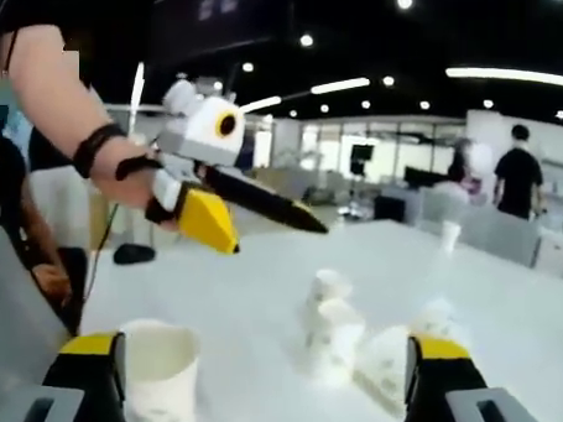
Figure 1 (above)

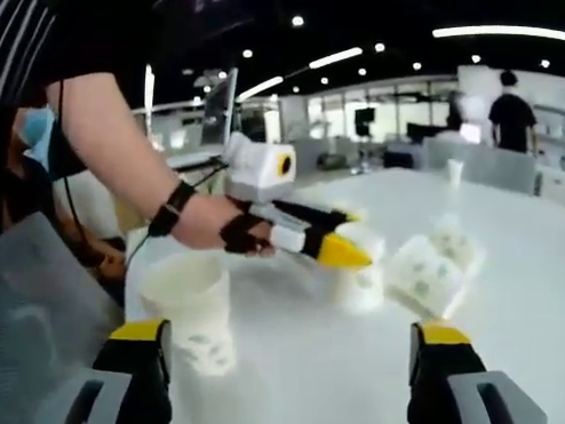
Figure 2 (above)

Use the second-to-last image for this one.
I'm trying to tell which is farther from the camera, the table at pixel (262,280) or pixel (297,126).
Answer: pixel (297,126)
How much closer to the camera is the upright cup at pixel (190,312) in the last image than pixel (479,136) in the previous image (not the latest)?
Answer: 3.53 metres
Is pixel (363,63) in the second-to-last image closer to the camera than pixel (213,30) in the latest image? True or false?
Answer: false
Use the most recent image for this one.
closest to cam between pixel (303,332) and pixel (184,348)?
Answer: pixel (184,348)
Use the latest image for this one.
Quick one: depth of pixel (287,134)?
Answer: 5.45 metres
